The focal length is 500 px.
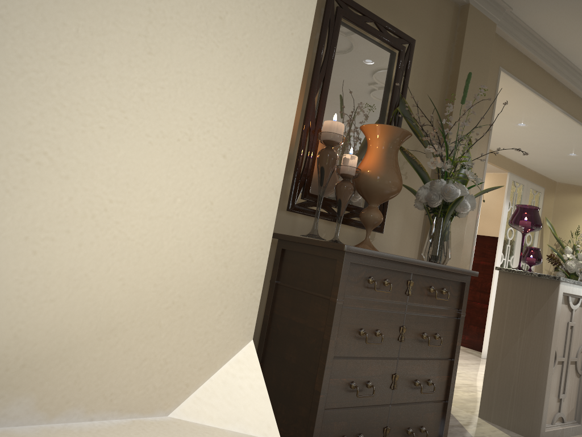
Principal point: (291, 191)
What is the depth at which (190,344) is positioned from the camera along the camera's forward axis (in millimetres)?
456

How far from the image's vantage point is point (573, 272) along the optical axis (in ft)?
18.0

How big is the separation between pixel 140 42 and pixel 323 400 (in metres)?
1.51

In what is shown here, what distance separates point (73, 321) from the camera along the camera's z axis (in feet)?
1.29

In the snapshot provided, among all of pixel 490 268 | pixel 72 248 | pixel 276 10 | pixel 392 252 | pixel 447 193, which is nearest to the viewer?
pixel 72 248

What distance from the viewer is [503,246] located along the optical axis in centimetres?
528

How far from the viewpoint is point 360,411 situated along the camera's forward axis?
1801mm

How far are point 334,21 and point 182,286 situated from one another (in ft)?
6.45

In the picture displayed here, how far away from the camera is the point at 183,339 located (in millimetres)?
451

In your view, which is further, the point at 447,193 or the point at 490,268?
the point at 490,268

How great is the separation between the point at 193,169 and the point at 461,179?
79.4 inches

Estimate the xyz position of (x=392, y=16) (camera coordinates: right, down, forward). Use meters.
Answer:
(0.50, -0.86, 2.49)

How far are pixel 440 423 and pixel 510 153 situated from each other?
3597 mm

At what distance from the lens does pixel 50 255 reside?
381 millimetres

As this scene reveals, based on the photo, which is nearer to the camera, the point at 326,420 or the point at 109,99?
the point at 109,99

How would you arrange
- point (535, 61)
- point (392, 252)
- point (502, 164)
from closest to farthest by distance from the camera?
point (392, 252) → point (535, 61) → point (502, 164)

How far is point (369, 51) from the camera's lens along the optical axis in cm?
240

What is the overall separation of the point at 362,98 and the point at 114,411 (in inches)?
83.2

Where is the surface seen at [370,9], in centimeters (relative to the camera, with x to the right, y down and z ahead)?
(38, -86, 239)

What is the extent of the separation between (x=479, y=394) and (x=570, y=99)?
222 centimetres

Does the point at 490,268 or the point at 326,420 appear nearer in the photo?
the point at 326,420

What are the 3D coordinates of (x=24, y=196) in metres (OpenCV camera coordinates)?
(-0.20, 0.00, 0.37)

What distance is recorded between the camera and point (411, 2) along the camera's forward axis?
2571 millimetres
